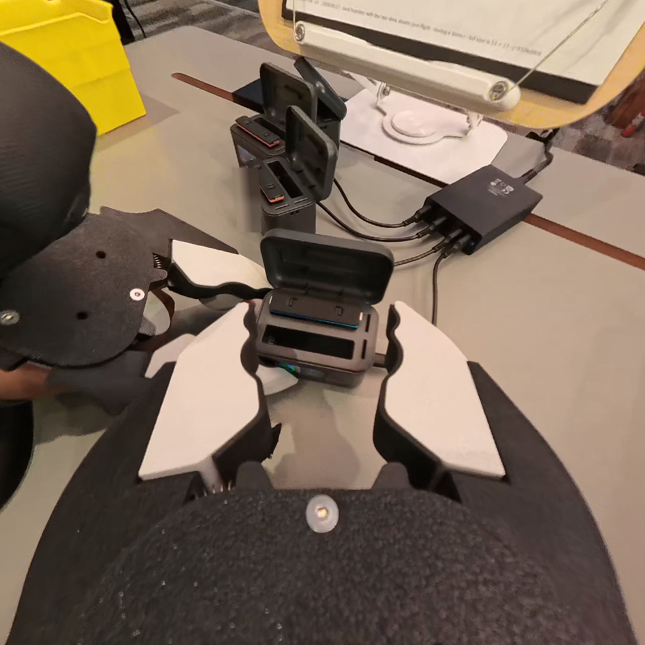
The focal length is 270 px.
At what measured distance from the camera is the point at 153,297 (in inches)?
6.21

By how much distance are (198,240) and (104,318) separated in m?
0.067

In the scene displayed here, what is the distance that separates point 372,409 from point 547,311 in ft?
0.602

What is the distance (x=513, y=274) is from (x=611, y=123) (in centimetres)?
251.7

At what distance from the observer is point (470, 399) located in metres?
0.077

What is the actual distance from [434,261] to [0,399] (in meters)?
0.314

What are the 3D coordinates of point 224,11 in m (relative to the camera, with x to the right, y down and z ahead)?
(-0.926, -2.946, 2.578)

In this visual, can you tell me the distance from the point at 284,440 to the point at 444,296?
18.1 cm

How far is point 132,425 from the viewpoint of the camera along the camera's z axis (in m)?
0.069

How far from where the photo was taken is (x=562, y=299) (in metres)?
0.247

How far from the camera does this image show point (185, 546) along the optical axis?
0.150ft

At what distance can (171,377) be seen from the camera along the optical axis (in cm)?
8.4

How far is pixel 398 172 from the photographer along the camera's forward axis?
0.333m

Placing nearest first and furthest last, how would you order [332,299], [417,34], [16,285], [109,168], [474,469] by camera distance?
[474,469] < [16,285] < [332,299] < [417,34] < [109,168]

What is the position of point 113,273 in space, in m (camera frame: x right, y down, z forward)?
(-0.097, -0.023, 0.127)

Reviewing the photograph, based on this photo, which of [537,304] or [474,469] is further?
[537,304]

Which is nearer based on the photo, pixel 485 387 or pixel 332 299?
pixel 485 387

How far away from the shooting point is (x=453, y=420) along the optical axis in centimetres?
7.1

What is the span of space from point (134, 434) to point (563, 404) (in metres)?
0.262

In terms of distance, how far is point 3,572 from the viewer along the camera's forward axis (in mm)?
149

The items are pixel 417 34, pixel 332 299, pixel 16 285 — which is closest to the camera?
pixel 16 285

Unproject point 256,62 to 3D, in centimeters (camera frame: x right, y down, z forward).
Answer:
(-11.5, -45.2, 47.4)

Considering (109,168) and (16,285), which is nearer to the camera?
(16,285)
